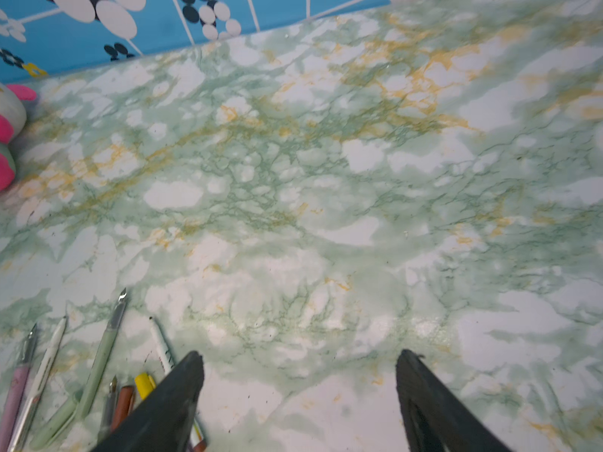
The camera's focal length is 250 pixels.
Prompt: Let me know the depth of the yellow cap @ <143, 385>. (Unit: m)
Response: 0.076

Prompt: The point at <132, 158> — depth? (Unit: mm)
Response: 354

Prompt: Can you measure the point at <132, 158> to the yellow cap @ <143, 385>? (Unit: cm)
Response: 36.5

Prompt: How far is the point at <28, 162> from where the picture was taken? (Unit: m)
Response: 0.393

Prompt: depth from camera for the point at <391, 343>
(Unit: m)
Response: 0.229

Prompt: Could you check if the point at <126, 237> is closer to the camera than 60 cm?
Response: Yep.

